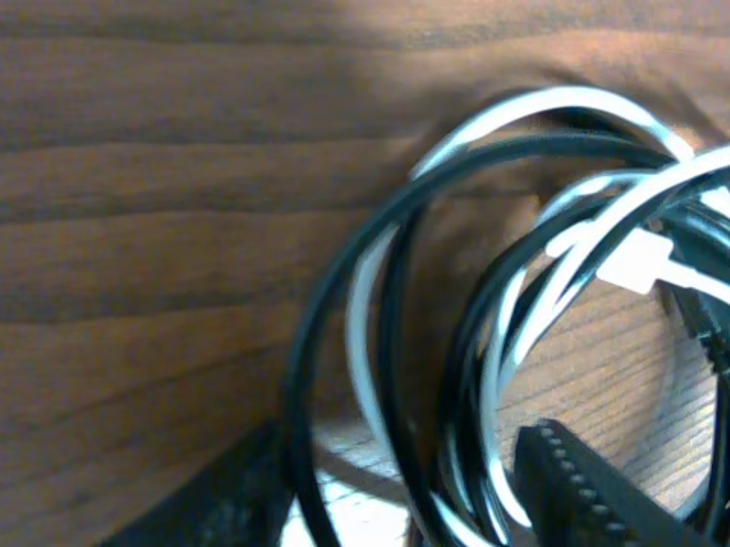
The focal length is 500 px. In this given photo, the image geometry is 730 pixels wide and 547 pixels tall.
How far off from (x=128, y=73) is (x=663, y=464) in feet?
0.53

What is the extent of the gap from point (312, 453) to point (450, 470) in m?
0.03

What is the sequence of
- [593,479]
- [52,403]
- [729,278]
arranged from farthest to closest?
[729,278] → [52,403] → [593,479]

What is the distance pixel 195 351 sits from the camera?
0.10 metres

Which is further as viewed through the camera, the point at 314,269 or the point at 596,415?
the point at 596,415

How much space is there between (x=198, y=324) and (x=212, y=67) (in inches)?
1.86

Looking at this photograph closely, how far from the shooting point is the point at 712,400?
139mm

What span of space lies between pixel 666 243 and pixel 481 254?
1.63 inches

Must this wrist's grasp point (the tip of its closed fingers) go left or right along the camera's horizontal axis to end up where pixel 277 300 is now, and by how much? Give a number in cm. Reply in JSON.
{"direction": "left", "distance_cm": 2.5}

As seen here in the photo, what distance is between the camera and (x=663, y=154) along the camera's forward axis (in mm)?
119

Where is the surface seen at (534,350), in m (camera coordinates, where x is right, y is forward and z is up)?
(0.042, 0.118, -0.019)

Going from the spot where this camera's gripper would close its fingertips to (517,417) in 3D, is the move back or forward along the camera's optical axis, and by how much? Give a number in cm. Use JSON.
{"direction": "forward", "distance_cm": 2.3}

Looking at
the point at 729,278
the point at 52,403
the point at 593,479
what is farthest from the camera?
the point at 729,278

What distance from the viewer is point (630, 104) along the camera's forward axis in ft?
0.39

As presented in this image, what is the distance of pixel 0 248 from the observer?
8.5cm

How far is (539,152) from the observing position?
0.11 meters

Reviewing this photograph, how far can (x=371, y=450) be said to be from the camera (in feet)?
0.35

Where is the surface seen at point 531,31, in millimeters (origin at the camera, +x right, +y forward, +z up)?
(39, 112, 57)

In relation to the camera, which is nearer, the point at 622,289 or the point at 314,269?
the point at 314,269

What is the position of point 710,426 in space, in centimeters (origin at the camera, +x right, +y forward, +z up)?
(10.5, 13.9, -4.6)

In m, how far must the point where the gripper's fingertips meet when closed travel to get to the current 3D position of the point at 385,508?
0.02

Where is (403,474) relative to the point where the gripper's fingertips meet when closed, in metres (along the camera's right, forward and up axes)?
(0.001, 0.010, -0.009)

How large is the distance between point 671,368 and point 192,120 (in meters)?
0.14

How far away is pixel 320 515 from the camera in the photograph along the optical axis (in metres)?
0.10

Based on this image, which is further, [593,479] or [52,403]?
[52,403]

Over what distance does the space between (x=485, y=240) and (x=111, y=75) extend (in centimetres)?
7.9

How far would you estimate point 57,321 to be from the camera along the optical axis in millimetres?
88
